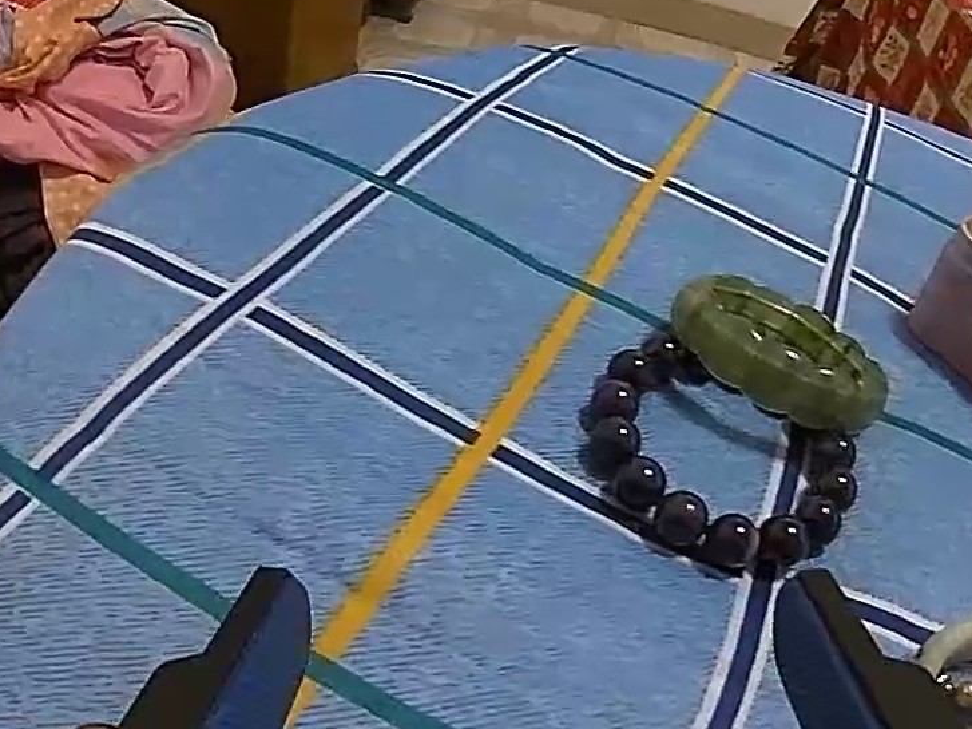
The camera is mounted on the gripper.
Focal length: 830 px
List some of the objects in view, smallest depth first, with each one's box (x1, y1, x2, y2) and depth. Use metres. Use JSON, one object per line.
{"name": "black bead bracelet", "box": [582, 332, 858, 574], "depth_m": 0.195}
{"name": "green jade bangle", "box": [670, 274, 888, 435], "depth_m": 0.224}

